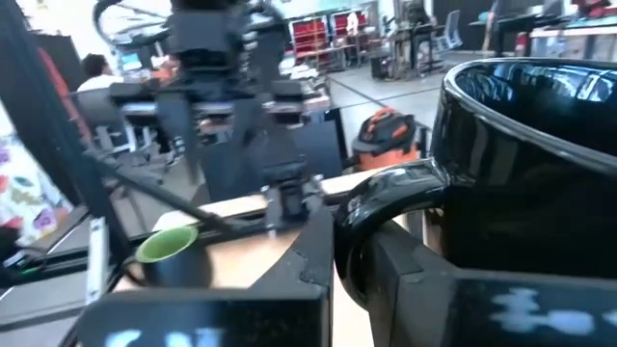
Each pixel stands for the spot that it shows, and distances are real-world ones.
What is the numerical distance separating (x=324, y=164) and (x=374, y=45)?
14.151 feet

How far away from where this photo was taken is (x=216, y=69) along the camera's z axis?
0.946ft

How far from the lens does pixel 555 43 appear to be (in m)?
3.238

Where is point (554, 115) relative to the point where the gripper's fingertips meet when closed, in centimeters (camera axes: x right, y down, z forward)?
(9.0, -4.2, 1.9)

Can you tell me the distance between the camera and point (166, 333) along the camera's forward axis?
0.038 m

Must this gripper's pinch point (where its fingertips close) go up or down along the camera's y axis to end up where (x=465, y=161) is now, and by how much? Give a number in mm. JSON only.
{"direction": "up", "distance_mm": 22}

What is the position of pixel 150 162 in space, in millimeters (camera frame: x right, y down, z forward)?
(-1927, -137, 3867)

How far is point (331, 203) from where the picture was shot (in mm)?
683

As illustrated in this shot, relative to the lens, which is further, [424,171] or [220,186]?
[220,186]

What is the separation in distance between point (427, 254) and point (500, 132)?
1.27 inches

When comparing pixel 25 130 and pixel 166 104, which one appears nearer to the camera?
pixel 166 104

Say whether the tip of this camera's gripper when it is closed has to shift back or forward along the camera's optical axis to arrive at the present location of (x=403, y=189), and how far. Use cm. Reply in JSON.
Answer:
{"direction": "back", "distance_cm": 1.9}

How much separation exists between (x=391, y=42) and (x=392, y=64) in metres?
0.359

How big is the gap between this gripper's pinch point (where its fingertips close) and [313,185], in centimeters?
61.9

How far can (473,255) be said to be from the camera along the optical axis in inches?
3.45

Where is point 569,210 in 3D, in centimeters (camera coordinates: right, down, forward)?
(5.5, 0.8, 6.6)

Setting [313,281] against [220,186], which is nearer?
[313,281]

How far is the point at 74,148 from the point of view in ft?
1.796

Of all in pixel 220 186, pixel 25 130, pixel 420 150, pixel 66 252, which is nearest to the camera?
pixel 66 252

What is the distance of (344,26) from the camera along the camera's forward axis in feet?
17.854

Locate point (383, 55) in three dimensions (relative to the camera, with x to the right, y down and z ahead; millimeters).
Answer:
(1315, -2090, 5606)

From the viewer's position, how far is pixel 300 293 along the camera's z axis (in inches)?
1.47

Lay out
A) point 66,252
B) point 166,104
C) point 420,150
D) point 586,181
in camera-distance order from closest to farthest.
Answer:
1. point 586,181
2. point 166,104
3. point 66,252
4. point 420,150

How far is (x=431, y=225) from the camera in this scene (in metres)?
0.098

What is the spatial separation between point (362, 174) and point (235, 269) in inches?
16.09

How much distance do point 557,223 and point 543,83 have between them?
84mm

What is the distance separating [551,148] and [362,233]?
47 mm
